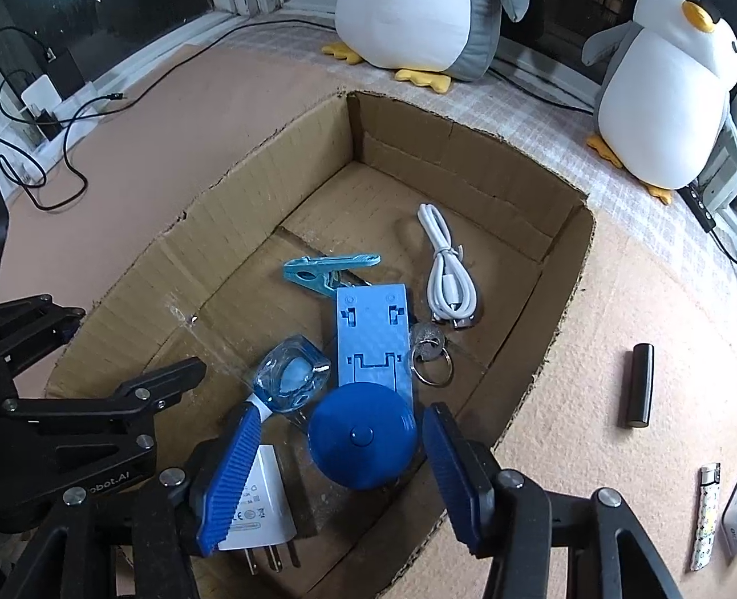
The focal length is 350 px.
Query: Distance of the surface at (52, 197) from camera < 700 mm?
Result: yes
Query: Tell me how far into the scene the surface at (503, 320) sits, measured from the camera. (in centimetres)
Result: Its depth is about 19.1 cm.
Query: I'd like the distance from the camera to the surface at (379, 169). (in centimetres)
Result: I'd estimate 24.3 cm.
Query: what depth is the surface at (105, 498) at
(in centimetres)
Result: That's 6.0 cm.
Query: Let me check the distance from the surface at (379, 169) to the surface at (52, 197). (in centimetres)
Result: Best guess: 37.1 cm.
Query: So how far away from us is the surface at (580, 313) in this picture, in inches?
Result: Roughly 7.9 in from the viewpoint.
